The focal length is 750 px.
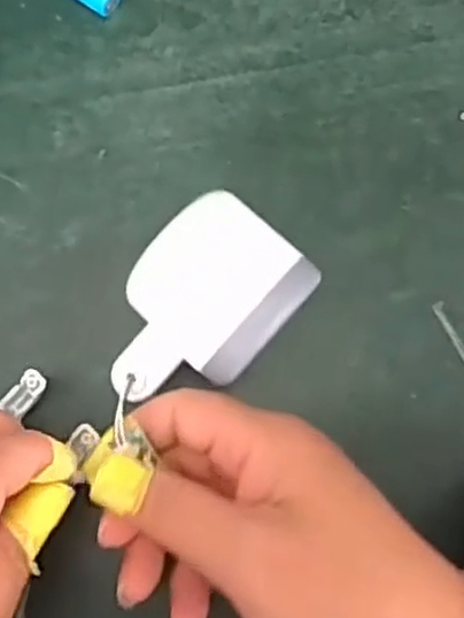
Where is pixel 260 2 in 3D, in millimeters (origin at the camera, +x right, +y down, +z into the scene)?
(14, -147, 347)

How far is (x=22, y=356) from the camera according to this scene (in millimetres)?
319

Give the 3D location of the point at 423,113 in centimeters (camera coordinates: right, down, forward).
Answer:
(8.8, -9.0, 34.1)

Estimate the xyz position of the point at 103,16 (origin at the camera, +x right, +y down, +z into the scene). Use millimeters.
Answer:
(-60, -138, 338)

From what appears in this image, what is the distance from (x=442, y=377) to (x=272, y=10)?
0.183m

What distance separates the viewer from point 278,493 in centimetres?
25.2

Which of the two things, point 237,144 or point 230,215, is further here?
point 237,144

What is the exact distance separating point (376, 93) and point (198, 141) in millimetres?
86

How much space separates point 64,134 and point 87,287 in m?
0.071

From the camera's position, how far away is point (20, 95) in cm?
33.3

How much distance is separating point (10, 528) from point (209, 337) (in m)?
0.094

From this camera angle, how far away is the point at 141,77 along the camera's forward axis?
1.113ft

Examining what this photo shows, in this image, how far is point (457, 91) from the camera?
0.344 m

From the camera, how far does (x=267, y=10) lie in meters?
0.346

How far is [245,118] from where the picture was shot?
337 millimetres

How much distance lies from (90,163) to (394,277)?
0.469 feet

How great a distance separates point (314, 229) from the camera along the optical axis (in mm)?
329

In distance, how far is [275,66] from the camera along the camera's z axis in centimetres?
34.3

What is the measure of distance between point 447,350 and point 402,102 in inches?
4.43
